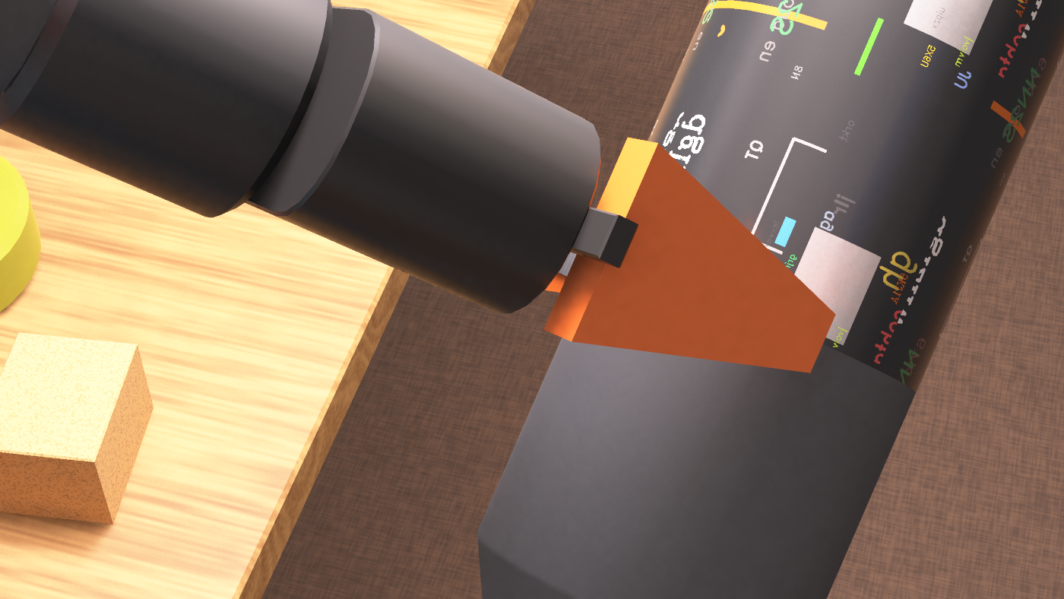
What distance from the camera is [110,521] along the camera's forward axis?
757mm

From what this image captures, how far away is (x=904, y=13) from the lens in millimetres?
424

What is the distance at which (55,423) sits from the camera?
73.8 cm

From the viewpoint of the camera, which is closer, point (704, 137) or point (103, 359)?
point (704, 137)

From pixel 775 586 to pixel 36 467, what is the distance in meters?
0.399

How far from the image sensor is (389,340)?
187.3cm

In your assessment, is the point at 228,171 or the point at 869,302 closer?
the point at 228,171

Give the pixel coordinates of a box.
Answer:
(70, 426)

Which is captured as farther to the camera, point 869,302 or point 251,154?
point 869,302

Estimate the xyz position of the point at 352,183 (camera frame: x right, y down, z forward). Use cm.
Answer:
(-3.6, -2.3, 35.9)

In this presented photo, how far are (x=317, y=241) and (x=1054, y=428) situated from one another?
1123 millimetres

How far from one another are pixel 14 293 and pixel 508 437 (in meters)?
0.986

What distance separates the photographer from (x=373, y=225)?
36.7 cm

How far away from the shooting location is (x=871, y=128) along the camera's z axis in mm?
423

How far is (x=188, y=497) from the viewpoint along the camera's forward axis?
768 millimetres

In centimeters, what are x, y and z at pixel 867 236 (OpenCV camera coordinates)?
(7.8, -1.5, 42.4)

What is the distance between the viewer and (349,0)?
0.990 metres

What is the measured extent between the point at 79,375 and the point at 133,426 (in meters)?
0.034
